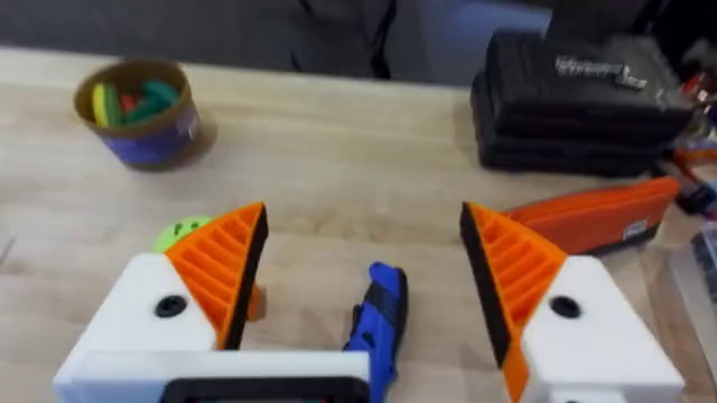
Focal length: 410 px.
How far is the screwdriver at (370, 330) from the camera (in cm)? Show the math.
Real size ≈ 5.0 cm
Opposite edges: (351, 327), (401, 337)
Apparent size = √((401 − 351)² + (337 − 327)²) = 51 px
Distance = focal length × real size / apparent size = 410 × 5.0 / 51 = 40.2 cm
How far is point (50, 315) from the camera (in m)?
0.442
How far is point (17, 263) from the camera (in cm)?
47.7
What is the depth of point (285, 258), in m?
0.488
